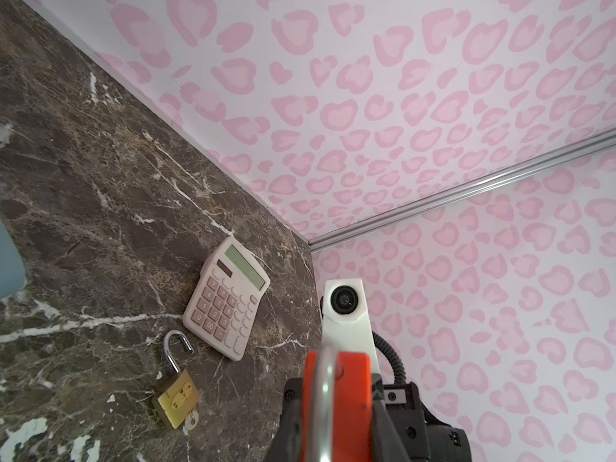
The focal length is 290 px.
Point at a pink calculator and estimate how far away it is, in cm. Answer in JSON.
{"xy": [221, 310], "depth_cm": 41.7}
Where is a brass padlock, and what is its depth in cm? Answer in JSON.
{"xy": [176, 402], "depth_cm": 31.2}
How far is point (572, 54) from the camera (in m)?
0.529
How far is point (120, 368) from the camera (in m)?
0.285
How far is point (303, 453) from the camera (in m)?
0.074
